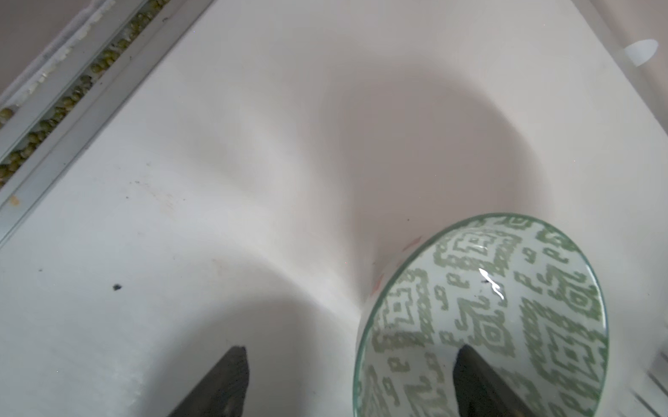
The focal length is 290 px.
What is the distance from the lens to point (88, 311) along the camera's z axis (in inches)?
5.41

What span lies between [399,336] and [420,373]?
0.023m

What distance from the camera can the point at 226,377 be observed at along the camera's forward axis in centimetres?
8.3

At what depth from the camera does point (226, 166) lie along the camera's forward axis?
5.61 inches

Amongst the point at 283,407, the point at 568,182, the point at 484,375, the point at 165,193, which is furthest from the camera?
the point at 568,182

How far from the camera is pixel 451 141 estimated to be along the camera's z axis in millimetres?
164

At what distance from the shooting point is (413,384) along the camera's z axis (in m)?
0.156

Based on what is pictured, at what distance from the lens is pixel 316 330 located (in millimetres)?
159

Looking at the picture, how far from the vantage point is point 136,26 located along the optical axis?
6.82 inches

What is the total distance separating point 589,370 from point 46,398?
246 mm

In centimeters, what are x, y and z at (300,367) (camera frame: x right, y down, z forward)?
(-1.7, 8.0, 15.9)

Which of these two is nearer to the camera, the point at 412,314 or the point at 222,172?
the point at 222,172

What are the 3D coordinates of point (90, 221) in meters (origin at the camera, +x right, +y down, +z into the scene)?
(-0.108, 0.005, 0.134)

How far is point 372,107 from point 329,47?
36mm

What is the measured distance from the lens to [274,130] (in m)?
0.145

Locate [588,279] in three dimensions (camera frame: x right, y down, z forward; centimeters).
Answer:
(11.4, 3.0, 12.3)

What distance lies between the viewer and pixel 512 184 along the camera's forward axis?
0.175 metres

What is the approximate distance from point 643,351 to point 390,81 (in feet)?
0.875

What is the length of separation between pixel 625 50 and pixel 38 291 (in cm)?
39.0

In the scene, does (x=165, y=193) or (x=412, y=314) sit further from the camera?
(x=412, y=314)

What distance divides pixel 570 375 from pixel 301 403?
13.6 cm

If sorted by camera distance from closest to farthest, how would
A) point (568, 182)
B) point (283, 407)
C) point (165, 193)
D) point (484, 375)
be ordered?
point (484, 375), point (165, 193), point (283, 407), point (568, 182)

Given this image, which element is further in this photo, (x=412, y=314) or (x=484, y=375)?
(x=412, y=314)
